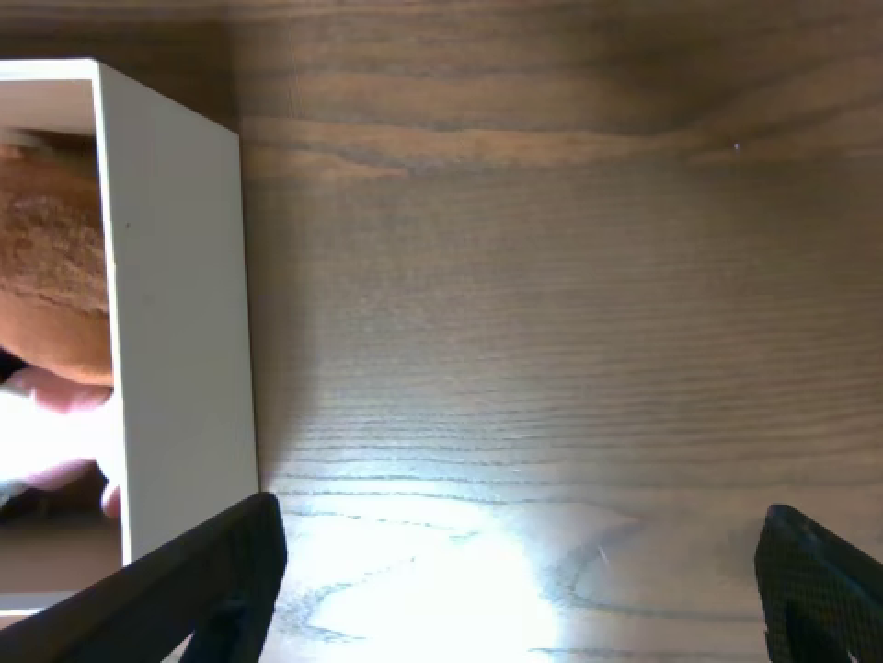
What lateral offset do the fingertips have to make up to be aligned with the box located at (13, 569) (mm)? A rough figure will do. Format: JSON Use signs: + is left.
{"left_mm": 199}
How far away along the pointing direction is the box from the gripper fingertips (mm)? A rough figure will do. Format: JSON
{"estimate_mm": 99}
To center the gripper's aim on the box, which vertical direction in the camera picture? Format: JSON
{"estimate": "down"}
